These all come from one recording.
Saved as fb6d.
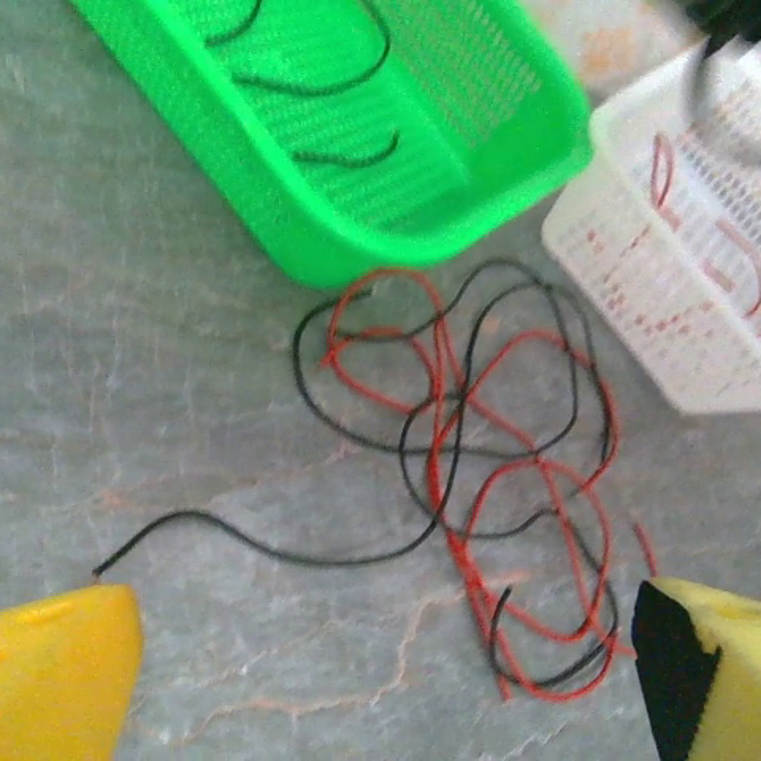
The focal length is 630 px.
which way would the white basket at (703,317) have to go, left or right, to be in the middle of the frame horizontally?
left
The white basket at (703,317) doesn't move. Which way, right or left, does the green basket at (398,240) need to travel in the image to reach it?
right
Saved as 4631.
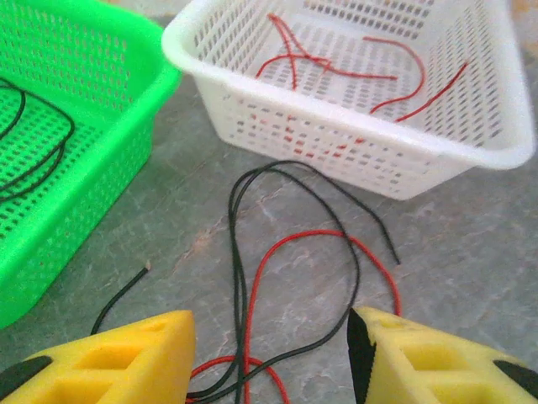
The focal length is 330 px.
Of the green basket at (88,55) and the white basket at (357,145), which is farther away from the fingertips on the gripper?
the green basket
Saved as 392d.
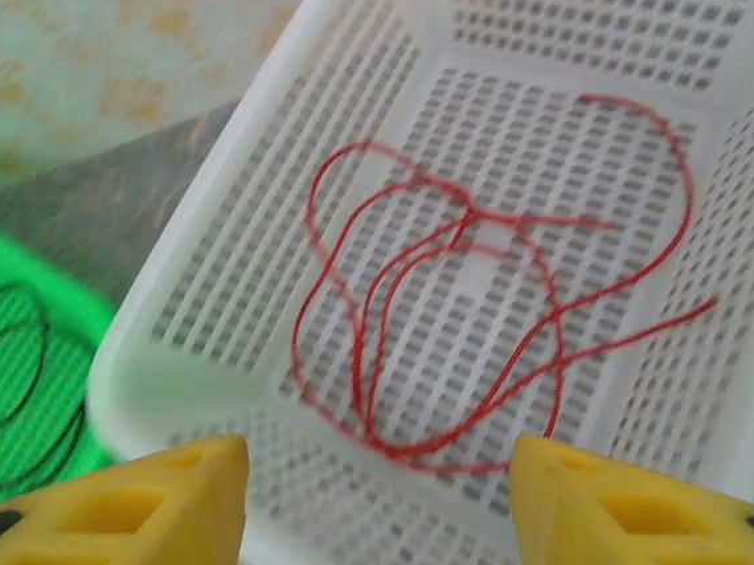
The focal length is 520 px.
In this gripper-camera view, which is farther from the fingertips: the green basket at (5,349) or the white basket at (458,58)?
the green basket
